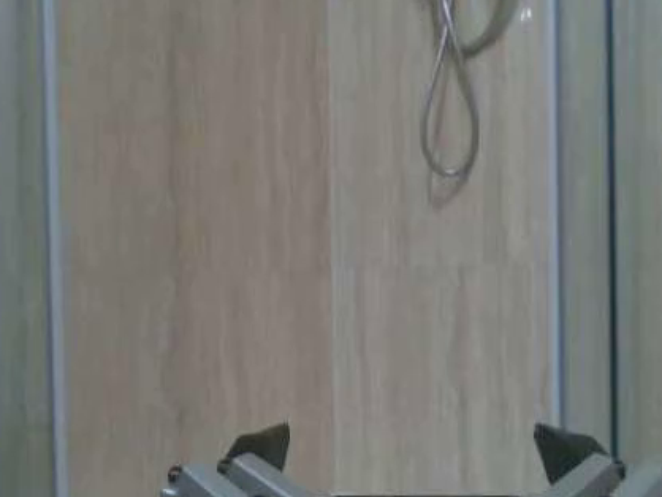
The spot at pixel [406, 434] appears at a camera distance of 4.0 ft.
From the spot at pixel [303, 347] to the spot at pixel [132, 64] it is 2.1 ft.
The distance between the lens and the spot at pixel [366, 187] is 4.4 ft.
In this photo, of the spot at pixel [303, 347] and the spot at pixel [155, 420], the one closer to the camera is the spot at pixel [155, 420].
